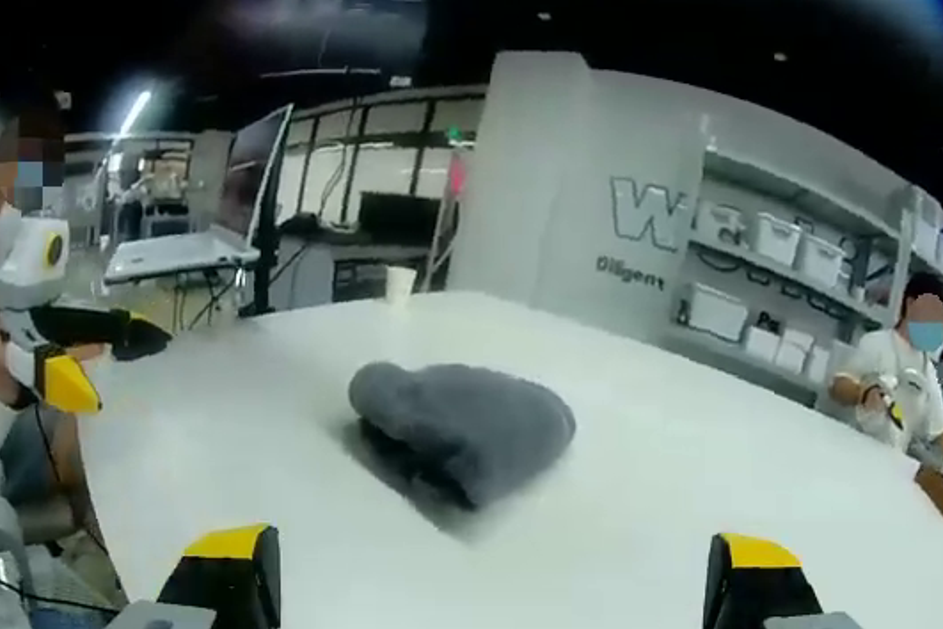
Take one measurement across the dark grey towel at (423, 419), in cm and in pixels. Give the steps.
Actual size ≈ 19.4 cm
Edge pixels: (350, 395), (550, 462)
Size in the image = √((550 − 350)² + (462 − 395)²) = 211 px
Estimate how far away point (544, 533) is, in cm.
27.9
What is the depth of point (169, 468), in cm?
22.9
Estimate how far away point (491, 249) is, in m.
2.78
